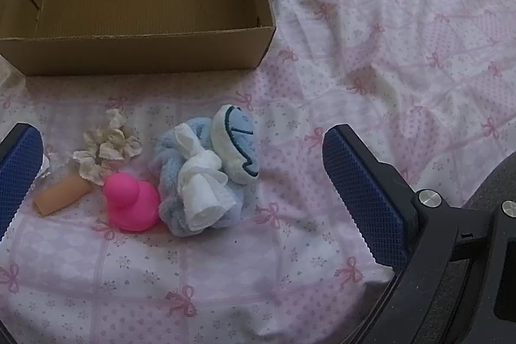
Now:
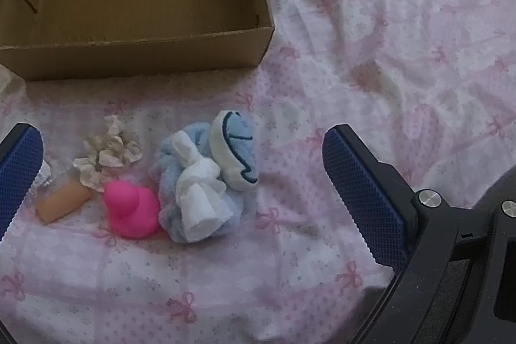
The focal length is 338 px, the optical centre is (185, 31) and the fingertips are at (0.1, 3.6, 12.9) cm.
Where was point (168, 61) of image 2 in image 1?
[170, 59]
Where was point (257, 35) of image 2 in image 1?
[259, 35]
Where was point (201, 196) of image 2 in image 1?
[204, 185]
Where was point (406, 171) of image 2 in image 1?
[403, 169]
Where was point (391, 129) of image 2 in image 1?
[388, 128]
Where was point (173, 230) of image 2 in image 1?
[174, 222]
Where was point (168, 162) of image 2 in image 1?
[169, 155]
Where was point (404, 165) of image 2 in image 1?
[401, 163]
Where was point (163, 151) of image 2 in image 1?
[164, 145]
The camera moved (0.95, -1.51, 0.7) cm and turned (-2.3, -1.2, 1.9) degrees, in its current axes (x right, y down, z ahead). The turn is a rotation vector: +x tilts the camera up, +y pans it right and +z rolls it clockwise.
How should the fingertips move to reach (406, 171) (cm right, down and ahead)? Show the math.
Match in image 1: (403, 169)
Lens distortion: too large to triangulate
Estimated depth ≈ 22.4 cm
Right of the camera ≈ 18.7 cm
Down from the camera ≈ 11.8 cm
Offset = (right, down, depth) - fingertips = (18.7, 11.8, 22.4) - (0.1, 3.6, 12.9) = (18.6, 8.2, 9.5) cm
Between the fingers? no
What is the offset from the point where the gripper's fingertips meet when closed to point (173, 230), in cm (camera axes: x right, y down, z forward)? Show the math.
Match in image 1: (174, 222)
Lens distortion: too large to triangulate
Estimated depth ≈ 21.9 cm
Right of the camera ≈ -0.9 cm
Down from the camera ≈ 14.7 cm
Offset = (right, down, depth) - fingertips = (-0.9, 14.7, 21.9) - (0.1, 3.6, 12.9) = (-1.0, 11.1, 9.0) cm
Between the fingers? no
